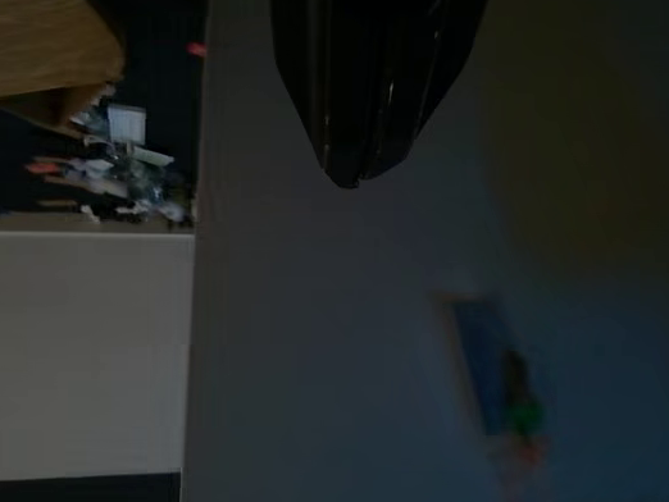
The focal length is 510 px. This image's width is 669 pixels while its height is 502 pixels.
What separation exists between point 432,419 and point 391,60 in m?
0.253

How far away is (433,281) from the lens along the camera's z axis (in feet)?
1.050

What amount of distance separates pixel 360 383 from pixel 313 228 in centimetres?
9.6

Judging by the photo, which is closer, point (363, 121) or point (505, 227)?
point (363, 121)

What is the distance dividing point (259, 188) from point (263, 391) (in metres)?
0.122

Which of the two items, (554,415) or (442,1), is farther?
(554,415)

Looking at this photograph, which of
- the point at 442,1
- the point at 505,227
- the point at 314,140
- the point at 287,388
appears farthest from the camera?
the point at 505,227

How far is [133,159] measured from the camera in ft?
4.878

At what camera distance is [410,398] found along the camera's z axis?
29.0 centimetres

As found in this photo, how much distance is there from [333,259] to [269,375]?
0.079 meters

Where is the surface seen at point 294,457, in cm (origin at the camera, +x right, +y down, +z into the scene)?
(-2.1, 10.8, 26.6)

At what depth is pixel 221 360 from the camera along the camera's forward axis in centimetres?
27.5

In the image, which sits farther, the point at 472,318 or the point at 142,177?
the point at 142,177

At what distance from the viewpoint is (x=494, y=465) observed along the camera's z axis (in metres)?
0.287

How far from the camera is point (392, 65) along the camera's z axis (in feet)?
0.235

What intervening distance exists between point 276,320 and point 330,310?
32 mm

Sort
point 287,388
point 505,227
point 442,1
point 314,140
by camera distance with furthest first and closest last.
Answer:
1. point 505,227
2. point 287,388
3. point 314,140
4. point 442,1

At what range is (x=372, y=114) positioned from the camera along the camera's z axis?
0.264 ft

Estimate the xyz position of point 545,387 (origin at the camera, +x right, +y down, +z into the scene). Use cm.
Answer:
(12.6, 8.2, 31.1)

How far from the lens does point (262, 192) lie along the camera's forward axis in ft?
1.037

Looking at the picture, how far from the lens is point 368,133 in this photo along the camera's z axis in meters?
0.084

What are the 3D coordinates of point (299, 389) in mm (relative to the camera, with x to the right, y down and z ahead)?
(-19, 75, 279)
